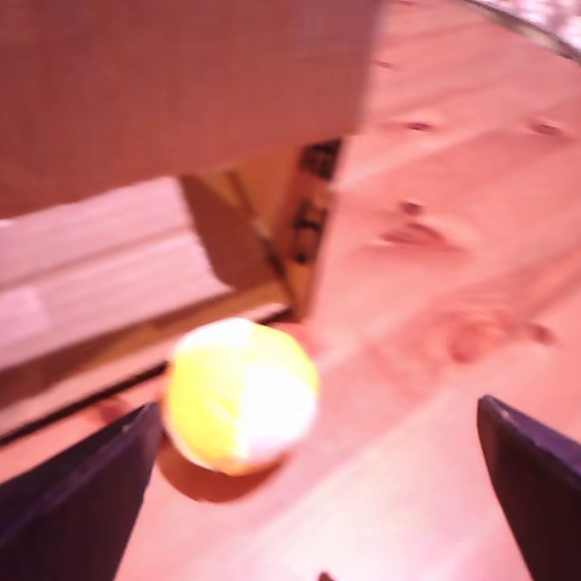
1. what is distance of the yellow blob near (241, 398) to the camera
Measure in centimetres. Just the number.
18.0
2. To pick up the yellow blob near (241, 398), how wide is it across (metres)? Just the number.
0.053
